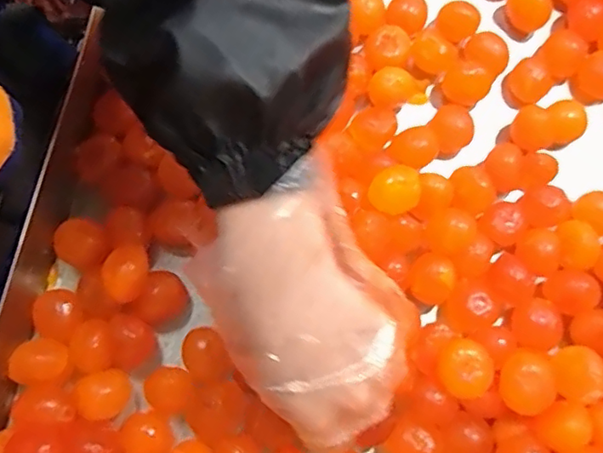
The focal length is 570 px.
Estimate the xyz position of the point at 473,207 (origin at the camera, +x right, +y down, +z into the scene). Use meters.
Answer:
(0.110, -0.012, 0.370)

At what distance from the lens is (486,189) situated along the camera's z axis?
369 millimetres

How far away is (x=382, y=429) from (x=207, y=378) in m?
0.11

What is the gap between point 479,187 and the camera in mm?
369

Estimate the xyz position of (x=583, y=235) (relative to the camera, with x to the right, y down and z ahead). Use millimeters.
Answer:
(178, 6, 366)

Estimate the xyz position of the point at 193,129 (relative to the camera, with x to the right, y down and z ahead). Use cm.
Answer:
(-4.5, -4.0, 23.8)

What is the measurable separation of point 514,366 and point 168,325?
20.6cm

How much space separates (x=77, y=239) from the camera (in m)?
0.35

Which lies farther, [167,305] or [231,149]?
[167,305]

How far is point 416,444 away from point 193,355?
139 millimetres

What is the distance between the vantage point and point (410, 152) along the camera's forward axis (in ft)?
1.21

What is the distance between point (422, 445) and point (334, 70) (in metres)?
0.22

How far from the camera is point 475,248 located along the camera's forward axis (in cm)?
36.5

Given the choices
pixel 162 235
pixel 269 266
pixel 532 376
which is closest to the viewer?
pixel 269 266

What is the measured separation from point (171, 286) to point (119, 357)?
0.05 meters

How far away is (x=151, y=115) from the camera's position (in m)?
0.25

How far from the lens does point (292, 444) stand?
33.5 cm

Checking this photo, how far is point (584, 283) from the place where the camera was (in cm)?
36.1

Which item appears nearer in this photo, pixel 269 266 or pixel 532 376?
pixel 269 266

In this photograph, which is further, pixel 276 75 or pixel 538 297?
pixel 538 297

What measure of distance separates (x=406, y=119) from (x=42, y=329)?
27.9cm

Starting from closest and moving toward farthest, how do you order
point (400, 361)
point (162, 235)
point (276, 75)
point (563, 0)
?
1. point (276, 75)
2. point (400, 361)
3. point (162, 235)
4. point (563, 0)

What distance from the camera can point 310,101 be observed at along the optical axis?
246 millimetres
